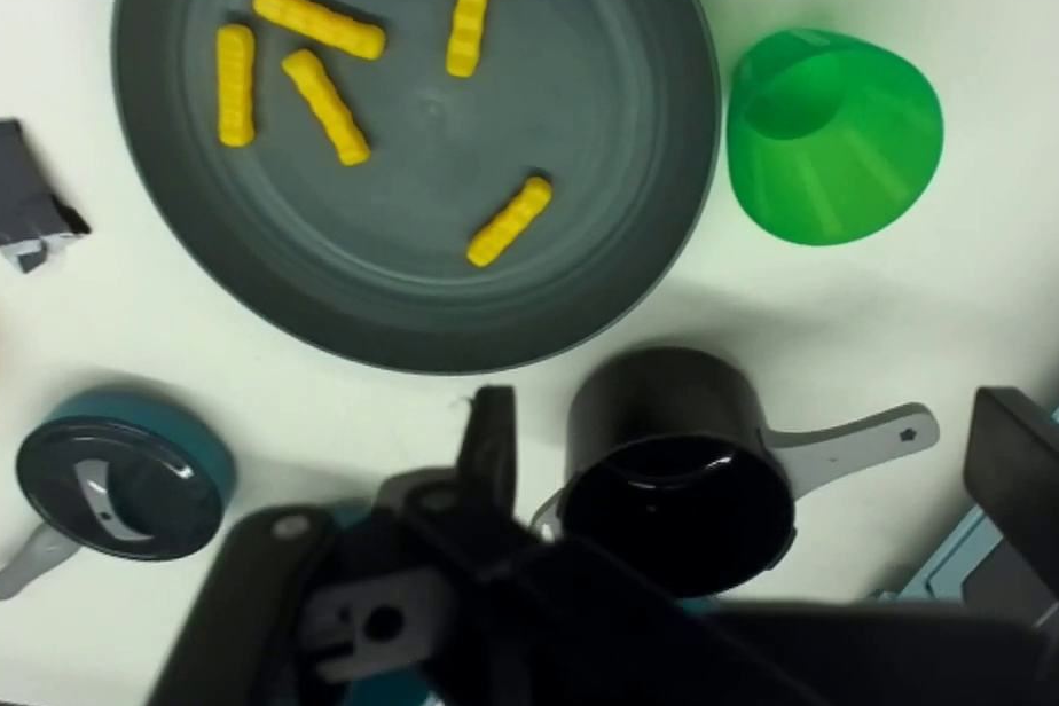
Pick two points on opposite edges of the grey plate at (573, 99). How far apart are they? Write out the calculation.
True size ~ 25.5 cm
Edges: (124, 133), (719, 133)
Apparent size = 719 - 124 = 595 px
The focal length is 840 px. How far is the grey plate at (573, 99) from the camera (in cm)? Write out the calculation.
Depth = focal length * true size / apparent size = 840 * 25.5 / 595 = 36.0 cm
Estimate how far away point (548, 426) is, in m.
0.482
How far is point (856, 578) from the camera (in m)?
0.540
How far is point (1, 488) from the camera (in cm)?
51.7
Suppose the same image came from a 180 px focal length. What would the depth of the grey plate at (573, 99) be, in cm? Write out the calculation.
Depth = focal length * true size / apparent size = 180 * 25.5 / 595 = 7.7 cm
